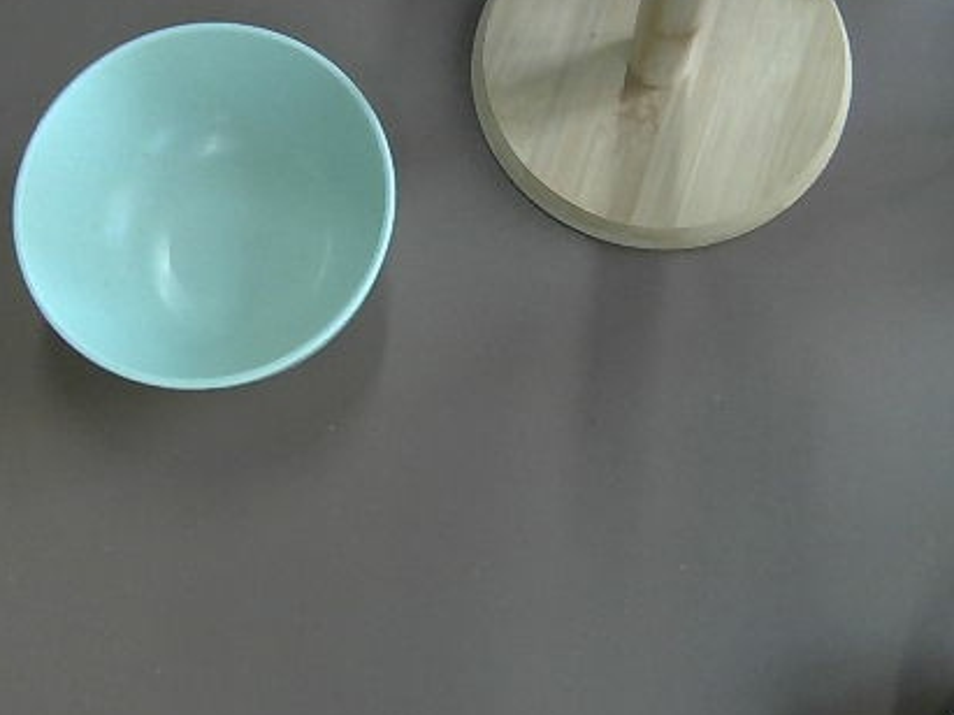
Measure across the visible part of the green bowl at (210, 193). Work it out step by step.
Physical size ≈ 13.3 cm
Edge pixels: (15, 206), (393, 206)
Size in pixels = 393 − 15 = 378 px
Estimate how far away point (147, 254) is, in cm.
41.9
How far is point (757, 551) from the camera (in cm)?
39.2
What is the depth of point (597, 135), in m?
0.422
